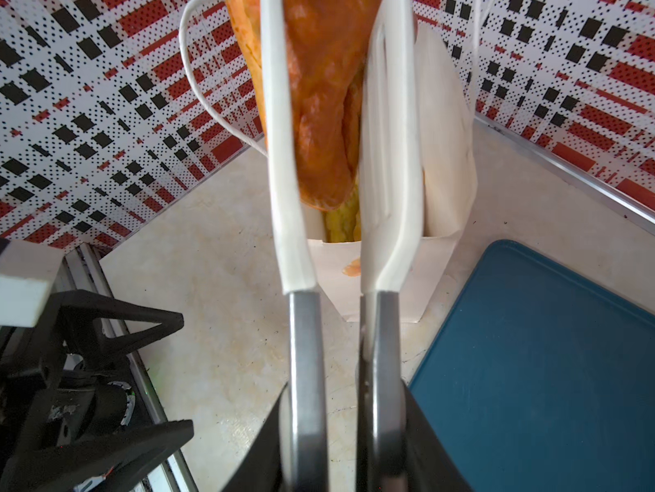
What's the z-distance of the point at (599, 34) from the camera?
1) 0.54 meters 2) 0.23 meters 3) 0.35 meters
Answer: 3
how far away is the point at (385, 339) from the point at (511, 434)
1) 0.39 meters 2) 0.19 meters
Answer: 1
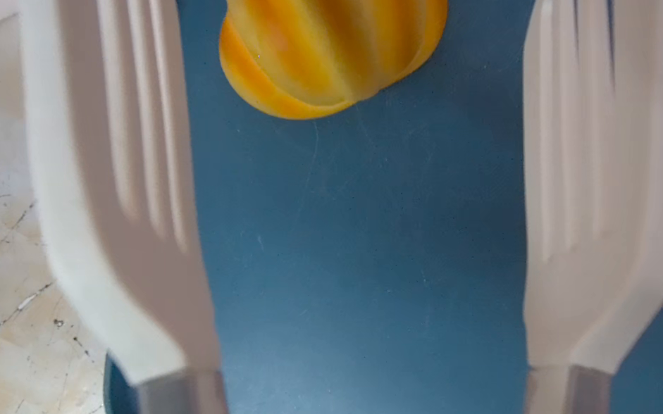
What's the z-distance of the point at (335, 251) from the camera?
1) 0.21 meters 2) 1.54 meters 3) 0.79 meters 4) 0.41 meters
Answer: 1
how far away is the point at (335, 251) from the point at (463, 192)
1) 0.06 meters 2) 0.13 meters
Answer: 1
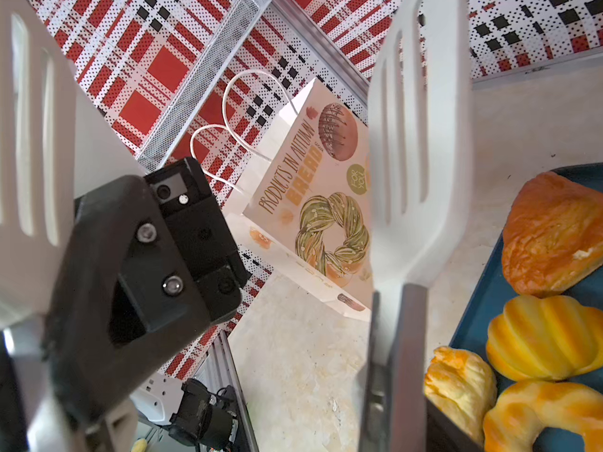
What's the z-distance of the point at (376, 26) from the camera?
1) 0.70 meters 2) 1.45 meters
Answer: 1
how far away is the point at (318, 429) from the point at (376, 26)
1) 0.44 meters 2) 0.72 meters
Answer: 2
